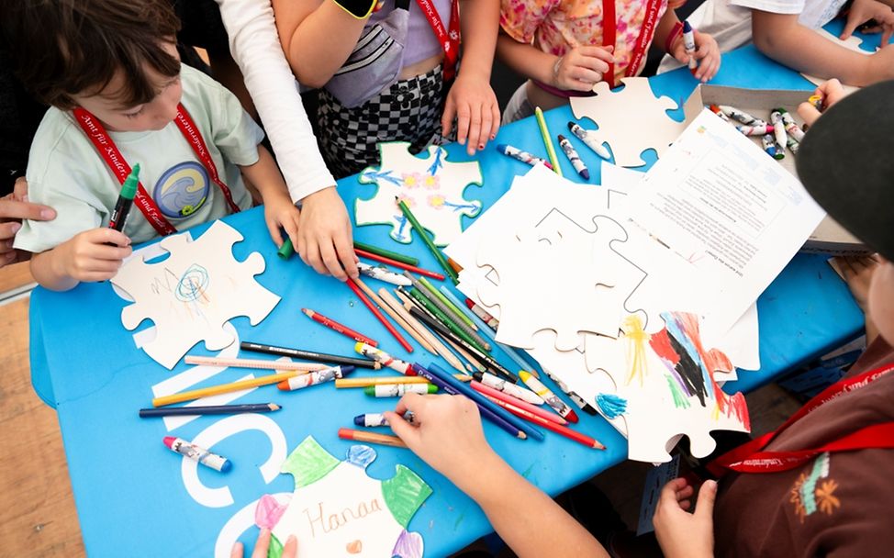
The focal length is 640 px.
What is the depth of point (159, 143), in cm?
86.7
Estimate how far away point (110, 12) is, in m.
0.677
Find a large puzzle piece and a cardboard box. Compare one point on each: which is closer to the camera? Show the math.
Large puzzle piece: pixel (193, 293), depth ≈ 78.6 cm
Cardboard box: pixel (761, 110), depth ≈ 98.6 cm
Compare the depths: 78.6 < 98.6
Closer: large puzzle piece
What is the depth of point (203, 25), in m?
1.057
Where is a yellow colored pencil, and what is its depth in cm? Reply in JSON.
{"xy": [226, 388], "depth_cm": 72.7}
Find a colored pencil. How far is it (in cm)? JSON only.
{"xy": [252, 363], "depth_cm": 74.3}
